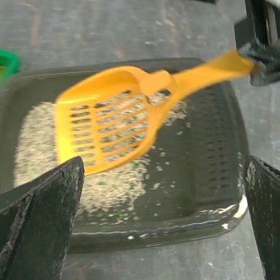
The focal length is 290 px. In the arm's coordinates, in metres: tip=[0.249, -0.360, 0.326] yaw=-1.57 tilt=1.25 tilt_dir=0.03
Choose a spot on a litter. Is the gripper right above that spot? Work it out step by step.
Litter: at (34, 154)
Spot straight below the gripper: (182, 216)
Gap right in the picture ≈ -0.231 m
Gap up in the picture ≈ 0.096 m
Picture right, in the arm's axes = (cos(yaw), sin(yaw)) = (cos(-1.57), sin(-1.57)) = (0.001, -1.000)
Picture up, in the arm's axes = (-sin(yaw), cos(yaw)) = (1.000, 0.001)
Move = gap right · picture right + gap up · picture up = -0.231 · (0.001, -1.000) + 0.096 · (1.000, 0.001) = (0.096, 0.231) m
Goal = tip + move = (0.249, -0.360) + (0.096, 0.231) = (0.345, -0.129) m
Distance to move = √(0.096² + 0.231²) = 0.250 m
Lined up (within 0.02 m)? 0.250 ≥ 0.02, so no
